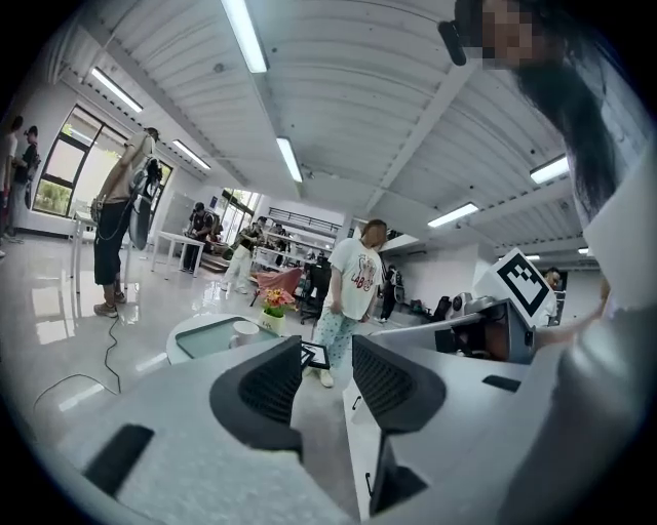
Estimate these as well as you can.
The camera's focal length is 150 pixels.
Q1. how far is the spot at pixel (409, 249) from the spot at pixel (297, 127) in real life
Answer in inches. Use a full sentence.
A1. The spot at pixel (297, 127) and the spot at pixel (409, 249) are 207.8 in apart.

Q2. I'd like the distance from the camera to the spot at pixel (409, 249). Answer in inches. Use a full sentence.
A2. The spot at pixel (409, 249) has a depth from the camera of 216.4 in.

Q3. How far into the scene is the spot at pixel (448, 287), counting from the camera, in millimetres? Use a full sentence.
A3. Looking through the camera, the spot at pixel (448, 287) is about 3984 mm away.

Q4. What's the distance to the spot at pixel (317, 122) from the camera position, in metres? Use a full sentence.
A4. The distance from the camera to the spot at pixel (317, 122) is 1.725 m.

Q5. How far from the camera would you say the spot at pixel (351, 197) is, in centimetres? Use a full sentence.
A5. From the lens, the spot at pixel (351, 197) is about 371.7 cm away.

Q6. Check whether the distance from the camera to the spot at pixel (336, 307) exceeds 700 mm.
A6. Yes

